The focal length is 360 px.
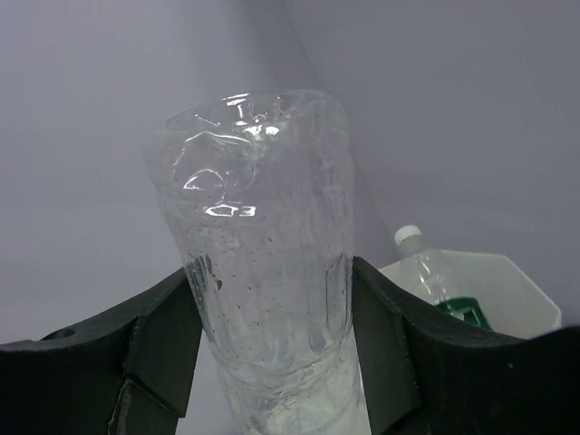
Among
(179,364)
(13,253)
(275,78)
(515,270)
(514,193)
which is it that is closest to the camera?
(179,364)

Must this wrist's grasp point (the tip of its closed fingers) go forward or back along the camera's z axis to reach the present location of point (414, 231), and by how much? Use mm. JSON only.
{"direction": "forward", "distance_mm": 290}

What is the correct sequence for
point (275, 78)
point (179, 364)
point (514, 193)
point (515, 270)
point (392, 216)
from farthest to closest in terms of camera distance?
point (392, 216), point (275, 78), point (514, 193), point (515, 270), point (179, 364)

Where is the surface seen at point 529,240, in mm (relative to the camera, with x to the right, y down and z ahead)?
(362, 31, 540)

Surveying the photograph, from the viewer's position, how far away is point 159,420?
0.294 feet

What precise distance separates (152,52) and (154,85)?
4.4cm

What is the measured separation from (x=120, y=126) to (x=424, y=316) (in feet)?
1.67

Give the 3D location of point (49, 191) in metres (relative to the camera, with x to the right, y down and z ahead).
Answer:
(-0.314, -0.037, 0.459)

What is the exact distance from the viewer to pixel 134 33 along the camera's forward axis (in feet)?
1.55

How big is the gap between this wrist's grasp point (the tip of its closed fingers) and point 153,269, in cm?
47.0

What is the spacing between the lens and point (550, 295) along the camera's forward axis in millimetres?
570

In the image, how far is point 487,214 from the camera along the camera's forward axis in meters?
0.57

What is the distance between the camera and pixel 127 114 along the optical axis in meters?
0.49

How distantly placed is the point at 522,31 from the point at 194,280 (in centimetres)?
44.9

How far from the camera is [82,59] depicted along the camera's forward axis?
447 mm

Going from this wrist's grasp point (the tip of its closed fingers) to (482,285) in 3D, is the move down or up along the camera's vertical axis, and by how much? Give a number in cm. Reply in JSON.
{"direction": "down", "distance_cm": 5.3}

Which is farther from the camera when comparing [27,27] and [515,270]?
[27,27]

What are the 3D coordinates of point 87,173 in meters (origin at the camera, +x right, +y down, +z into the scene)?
(-0.277, -0.063, 0.481)

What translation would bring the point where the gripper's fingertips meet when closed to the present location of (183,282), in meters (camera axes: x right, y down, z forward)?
(-0.030, 0.001, -0.034)

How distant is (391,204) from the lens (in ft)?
2.47

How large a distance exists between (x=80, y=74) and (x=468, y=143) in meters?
0.54

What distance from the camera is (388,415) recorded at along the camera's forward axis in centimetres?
8.8

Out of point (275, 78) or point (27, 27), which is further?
point (275, 78)

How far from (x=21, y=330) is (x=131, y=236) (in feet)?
0.61

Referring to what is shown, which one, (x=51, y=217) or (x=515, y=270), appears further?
(x=51, y=217)

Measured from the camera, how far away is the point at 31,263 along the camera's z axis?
0.47 meters

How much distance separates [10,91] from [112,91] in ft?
0.36
